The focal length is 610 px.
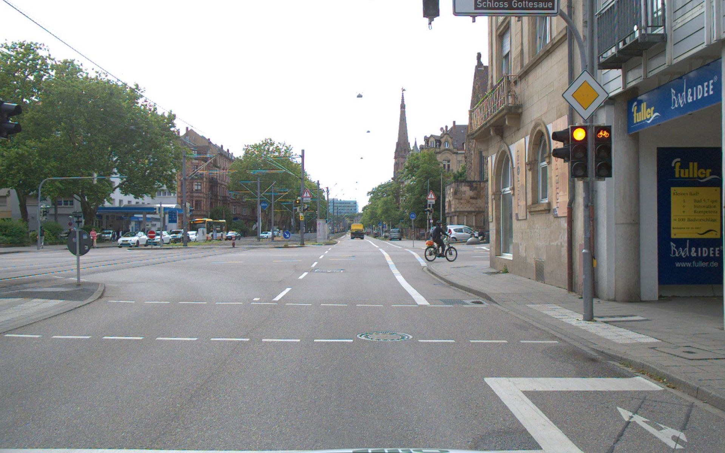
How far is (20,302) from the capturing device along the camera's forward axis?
1142 centimetres

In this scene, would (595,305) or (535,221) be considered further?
(535,221)

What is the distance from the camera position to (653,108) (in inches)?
439

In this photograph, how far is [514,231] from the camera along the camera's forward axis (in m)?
18.6

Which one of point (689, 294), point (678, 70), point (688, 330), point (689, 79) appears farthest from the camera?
point (689, 294)

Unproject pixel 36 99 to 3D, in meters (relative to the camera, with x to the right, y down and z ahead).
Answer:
(-36.93, -13.11, 67.77)

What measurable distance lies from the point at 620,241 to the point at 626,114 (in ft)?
7.94

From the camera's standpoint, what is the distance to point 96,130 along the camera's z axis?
6588cm

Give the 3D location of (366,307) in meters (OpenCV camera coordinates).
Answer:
(-0.05, 1.55, 11.77)

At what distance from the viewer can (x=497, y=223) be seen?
21.1 meters

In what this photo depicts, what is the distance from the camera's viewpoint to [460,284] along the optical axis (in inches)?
666

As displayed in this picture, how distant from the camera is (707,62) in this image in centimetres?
1018

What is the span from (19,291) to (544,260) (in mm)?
12327

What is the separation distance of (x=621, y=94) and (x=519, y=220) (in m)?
6.39

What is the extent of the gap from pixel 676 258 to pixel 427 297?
5163mm

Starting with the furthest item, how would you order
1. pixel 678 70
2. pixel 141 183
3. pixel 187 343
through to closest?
pixel 141 183
pixel 678 70
pixel 187 343

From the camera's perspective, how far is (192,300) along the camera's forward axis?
12.5 meters

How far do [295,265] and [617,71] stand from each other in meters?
16.1

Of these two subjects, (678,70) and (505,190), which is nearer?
(678,70)

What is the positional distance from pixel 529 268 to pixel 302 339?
1044cm

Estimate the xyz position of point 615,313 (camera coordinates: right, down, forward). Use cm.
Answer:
(425, 150, 1051)

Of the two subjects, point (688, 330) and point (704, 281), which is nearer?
point (688, 330)

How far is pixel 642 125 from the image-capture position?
1156 cm
